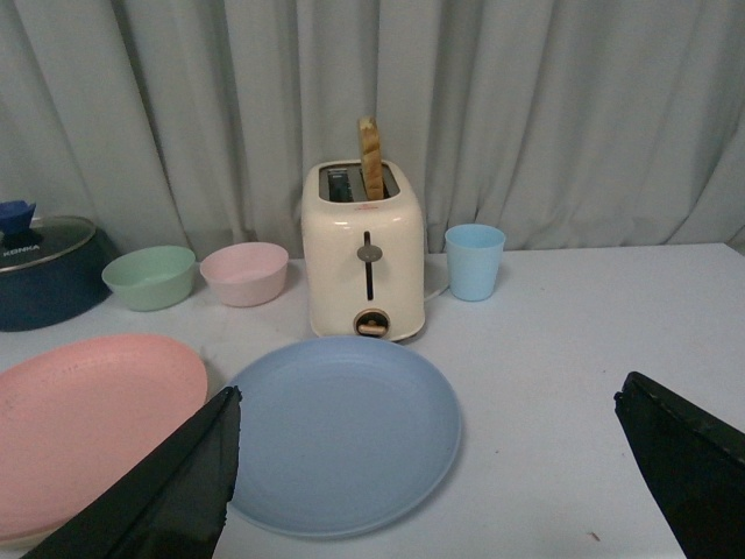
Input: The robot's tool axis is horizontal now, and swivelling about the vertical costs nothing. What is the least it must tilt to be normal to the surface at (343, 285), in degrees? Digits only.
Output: 2
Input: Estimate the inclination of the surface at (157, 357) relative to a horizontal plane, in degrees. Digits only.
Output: 42
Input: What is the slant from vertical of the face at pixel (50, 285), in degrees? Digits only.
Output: 4
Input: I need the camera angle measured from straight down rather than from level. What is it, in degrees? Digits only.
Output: 60
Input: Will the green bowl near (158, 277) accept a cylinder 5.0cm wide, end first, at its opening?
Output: yes
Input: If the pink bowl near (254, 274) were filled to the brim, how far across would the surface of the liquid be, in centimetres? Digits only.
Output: 10.6
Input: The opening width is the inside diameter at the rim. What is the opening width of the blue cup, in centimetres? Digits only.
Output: 6.9
